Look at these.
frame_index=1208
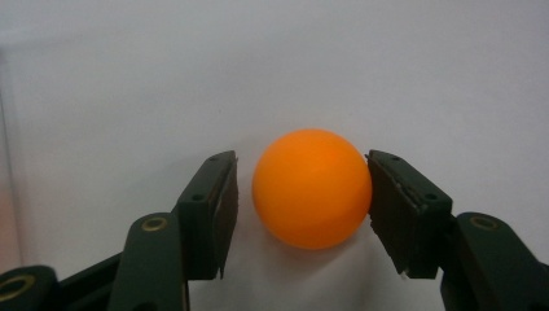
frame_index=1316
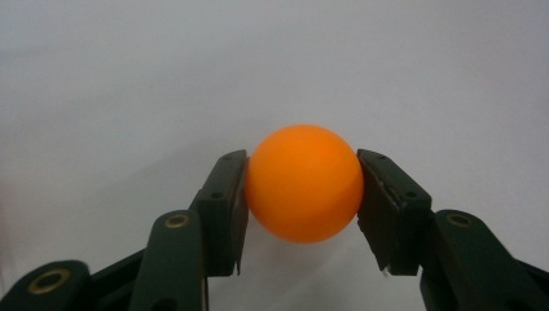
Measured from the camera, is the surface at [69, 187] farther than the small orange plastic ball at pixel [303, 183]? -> yes
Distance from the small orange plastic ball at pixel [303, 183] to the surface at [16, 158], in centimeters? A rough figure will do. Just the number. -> 13
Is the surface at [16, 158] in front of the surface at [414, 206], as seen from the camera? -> no
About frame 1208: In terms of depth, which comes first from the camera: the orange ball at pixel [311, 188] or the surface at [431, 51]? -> orange ball at pixel [311, 188]
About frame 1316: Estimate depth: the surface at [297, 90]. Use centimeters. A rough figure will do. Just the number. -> 17
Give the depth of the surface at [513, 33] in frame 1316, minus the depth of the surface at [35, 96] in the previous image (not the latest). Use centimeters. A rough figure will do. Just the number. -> 12
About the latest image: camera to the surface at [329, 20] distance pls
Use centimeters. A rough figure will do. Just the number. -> 21
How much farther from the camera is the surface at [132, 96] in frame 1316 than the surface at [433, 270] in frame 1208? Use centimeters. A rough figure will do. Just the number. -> 8
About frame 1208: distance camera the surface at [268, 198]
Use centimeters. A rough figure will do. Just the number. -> 8
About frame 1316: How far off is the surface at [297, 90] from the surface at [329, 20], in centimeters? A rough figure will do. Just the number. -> 8
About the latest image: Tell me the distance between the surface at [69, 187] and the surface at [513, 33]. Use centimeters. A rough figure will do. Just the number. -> 35
